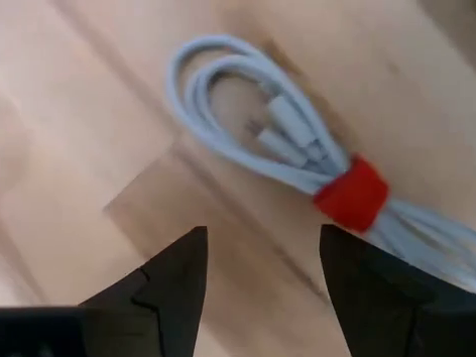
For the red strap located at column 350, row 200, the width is two centimetres.
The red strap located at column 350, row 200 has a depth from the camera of ten centimetres.
